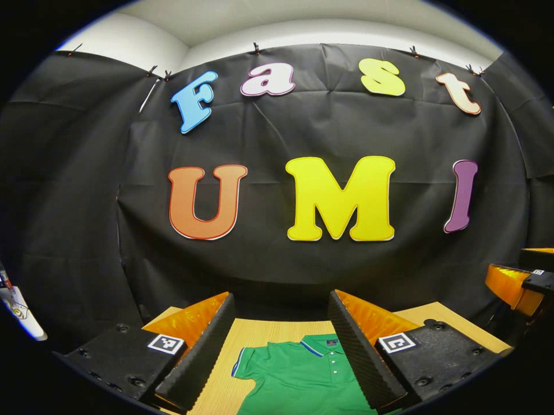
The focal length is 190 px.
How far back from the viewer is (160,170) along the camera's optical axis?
1.839ft

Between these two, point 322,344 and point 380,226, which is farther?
point 380,226

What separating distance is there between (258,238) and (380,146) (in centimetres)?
50.5

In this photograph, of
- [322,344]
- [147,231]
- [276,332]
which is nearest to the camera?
[322,344]

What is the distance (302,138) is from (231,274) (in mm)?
538

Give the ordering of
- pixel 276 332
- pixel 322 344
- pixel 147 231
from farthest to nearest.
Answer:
pixel 147 231
pixel 276 332
pixel 322 344

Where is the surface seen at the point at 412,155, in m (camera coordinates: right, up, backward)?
(0.442, 0.196, -0.466)

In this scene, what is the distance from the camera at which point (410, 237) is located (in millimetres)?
468

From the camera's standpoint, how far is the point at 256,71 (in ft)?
1.859

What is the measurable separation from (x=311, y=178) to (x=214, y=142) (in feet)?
1.150

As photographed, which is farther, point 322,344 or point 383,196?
point 383,196

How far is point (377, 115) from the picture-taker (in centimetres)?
49.5

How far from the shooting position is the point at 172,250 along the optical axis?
1.786ft

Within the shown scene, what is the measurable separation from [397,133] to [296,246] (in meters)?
0.546

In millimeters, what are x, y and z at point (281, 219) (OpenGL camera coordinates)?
(13, -41, -538)

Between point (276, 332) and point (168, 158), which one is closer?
point (276, 332)

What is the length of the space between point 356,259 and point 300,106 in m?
0.599

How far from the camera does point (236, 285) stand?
53.4 cm

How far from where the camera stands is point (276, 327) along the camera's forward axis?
1.531 feet

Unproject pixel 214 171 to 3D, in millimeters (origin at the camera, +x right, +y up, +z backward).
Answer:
(-198, 131, -557)

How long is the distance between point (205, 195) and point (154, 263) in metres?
0.358

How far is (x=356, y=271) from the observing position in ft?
1.637

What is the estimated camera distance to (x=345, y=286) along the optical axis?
0.506 metres
